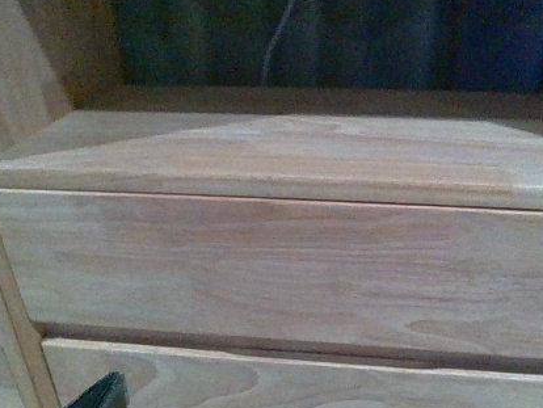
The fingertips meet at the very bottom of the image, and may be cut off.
Prompt: How far is the drawer fronts located at 335,269 laterally from where the fingertips are (centimetres)? A rough figure will do.
Response: Close to 2 centimetres to the right.

Prompt: How far forward along the tool axis does the drawer fronts located at 335,269 sit relative to the gripper's fingertips (centimetres)? A rough figure will do.
Response: Around 28 centimetres to go.

